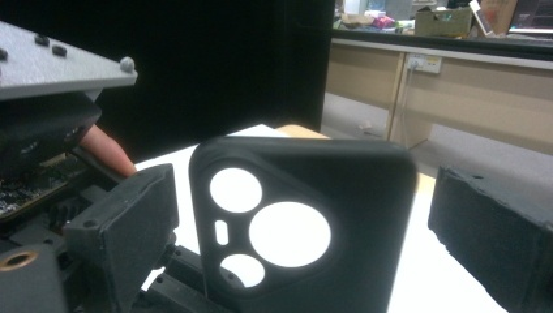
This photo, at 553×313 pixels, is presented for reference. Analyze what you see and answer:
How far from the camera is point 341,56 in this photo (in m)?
1.849

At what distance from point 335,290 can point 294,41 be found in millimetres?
1537

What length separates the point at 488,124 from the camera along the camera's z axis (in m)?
1.394

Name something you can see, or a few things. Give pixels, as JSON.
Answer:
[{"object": "case", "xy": [307, 221]}]

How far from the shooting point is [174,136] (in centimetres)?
130.7

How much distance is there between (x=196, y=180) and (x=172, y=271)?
6.4 cm

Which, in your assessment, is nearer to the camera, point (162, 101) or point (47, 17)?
point (47, 17)

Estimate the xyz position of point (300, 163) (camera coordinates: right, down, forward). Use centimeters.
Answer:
(0.6, 0.2, 7.3)

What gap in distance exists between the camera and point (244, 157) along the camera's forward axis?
0.248ft

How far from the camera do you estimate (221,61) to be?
1360mm

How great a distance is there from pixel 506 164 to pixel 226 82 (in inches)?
72.04

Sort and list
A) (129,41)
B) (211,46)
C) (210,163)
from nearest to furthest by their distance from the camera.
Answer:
1. (210,163)
2. (129,41)
3. (211,46)

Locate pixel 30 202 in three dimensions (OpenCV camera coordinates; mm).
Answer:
(-80, 15, 92)

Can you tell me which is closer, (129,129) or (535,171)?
(129,129)

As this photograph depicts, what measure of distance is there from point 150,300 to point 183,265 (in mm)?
18

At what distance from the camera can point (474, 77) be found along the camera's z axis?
53.63 inches

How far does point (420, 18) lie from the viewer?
149.7 centimetres

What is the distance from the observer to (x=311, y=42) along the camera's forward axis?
1408 mm
